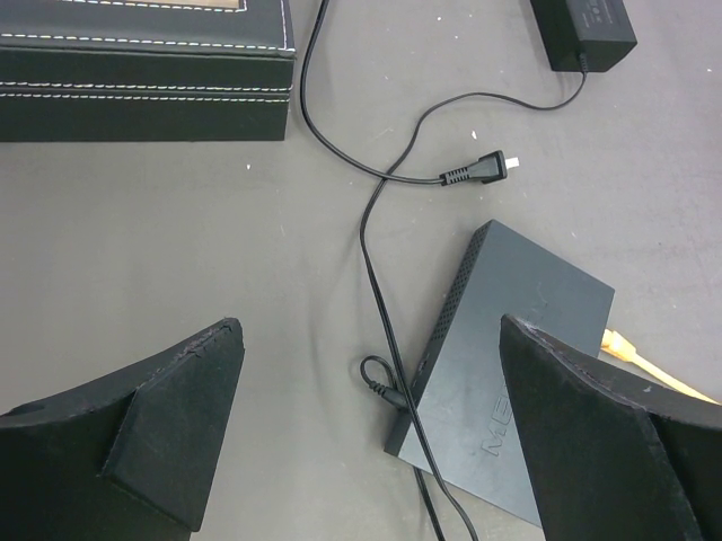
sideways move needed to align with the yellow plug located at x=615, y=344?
Roughly 16.6 cm right for the yellow plug located at x=615, y=344.
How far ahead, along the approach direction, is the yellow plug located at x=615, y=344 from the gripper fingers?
7.2 cm or so.
